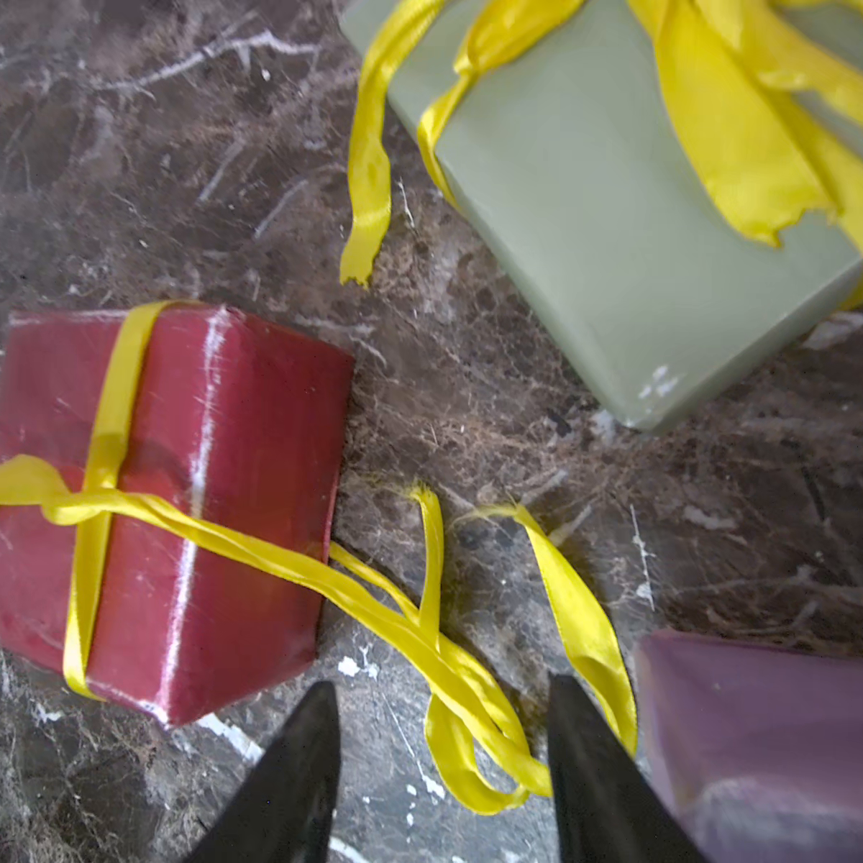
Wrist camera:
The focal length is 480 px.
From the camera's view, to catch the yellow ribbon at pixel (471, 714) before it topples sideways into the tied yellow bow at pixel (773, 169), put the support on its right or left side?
right
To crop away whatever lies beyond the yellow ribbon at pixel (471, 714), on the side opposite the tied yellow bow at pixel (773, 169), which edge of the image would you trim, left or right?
left
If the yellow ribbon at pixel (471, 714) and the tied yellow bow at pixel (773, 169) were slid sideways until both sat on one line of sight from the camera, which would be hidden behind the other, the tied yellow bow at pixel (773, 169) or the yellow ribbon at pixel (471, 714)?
the yellow ribbon
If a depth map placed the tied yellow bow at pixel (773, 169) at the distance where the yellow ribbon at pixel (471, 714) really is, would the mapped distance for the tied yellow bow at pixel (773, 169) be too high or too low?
too high
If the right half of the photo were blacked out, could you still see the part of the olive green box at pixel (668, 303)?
no
